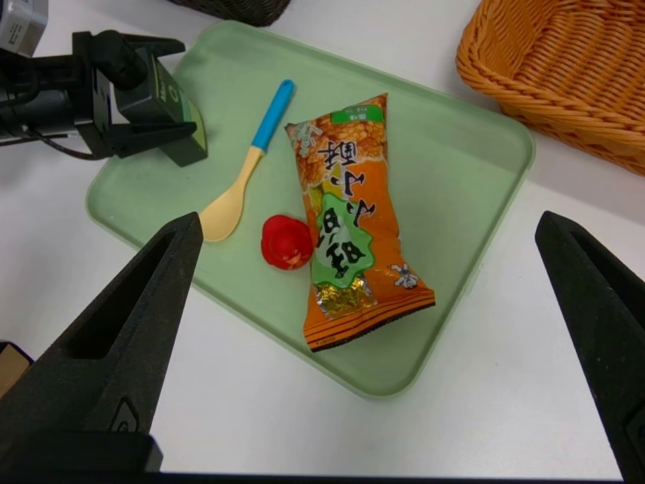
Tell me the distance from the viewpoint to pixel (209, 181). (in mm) 442 mm
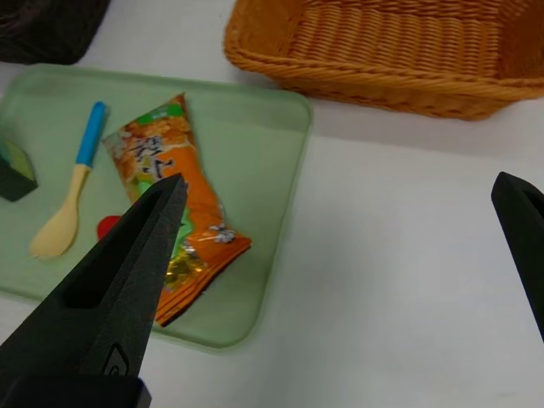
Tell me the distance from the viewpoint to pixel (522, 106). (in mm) 382 mm
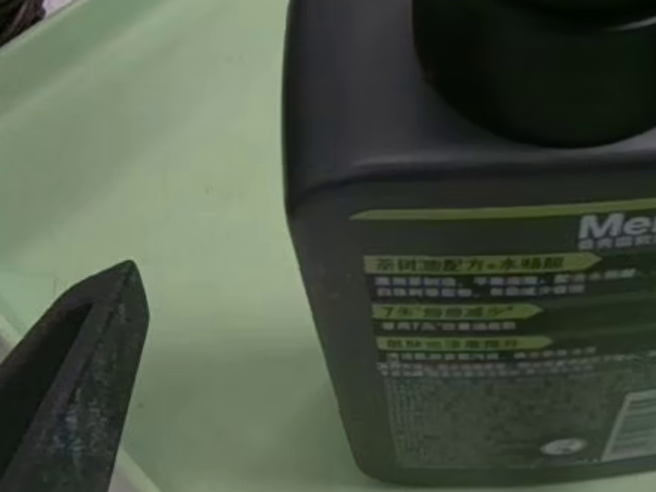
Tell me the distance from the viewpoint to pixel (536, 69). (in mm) 89 mm
